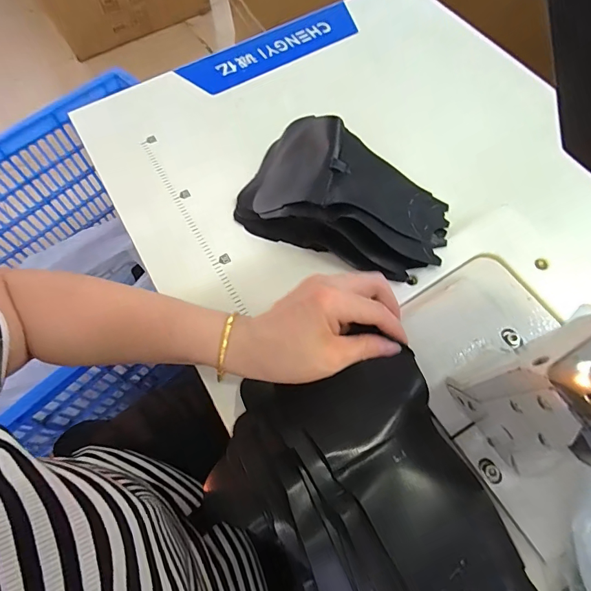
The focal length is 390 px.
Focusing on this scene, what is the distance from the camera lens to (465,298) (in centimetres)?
35.1

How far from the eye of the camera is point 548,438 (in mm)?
216

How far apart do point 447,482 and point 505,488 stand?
0.052m

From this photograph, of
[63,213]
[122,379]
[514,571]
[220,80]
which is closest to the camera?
[514,571]

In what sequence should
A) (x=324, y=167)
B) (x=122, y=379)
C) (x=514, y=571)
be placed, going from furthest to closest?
1. (x=122, y=379)
2. (x=324, y=167)
3. (x=514, y=571)

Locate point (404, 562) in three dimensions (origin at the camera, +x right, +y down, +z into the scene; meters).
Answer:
(0.071, 0.174, 0.255)

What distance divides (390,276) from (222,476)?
0.752 ft

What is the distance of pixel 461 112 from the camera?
1.761 feet

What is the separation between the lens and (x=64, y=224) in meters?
0.890

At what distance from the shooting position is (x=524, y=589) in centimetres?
26.6

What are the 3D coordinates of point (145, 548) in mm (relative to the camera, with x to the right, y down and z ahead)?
(-79, 134, 207)

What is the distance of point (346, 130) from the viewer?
16.05 inches

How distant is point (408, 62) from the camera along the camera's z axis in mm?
556

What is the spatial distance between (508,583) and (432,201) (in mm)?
337

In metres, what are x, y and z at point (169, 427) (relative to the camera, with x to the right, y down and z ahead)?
(-0.144, 0.152, 0.450)

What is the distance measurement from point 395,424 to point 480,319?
0.124 meters

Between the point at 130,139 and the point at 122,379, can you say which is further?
the point at 122,379

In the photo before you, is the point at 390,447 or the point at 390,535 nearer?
the point at 390,535

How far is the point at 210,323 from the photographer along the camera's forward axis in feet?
1.029

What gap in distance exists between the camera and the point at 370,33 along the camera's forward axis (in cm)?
56.0

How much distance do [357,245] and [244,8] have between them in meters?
0.668

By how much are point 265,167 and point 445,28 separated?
36.5cm
